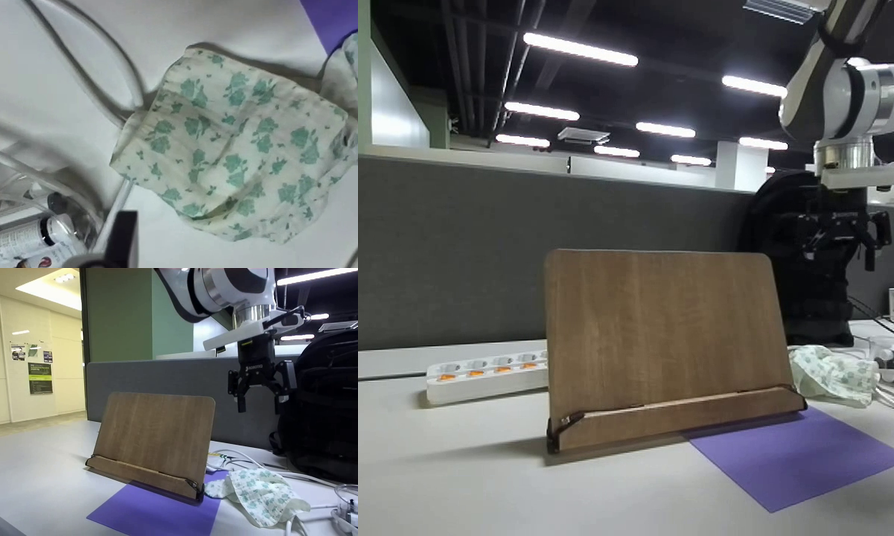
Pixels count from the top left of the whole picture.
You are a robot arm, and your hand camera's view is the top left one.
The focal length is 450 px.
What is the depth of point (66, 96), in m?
0.383
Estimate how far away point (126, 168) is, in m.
0.340
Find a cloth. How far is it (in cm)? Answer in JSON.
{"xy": [236, 146], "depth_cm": 33.6}
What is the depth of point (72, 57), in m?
0.370
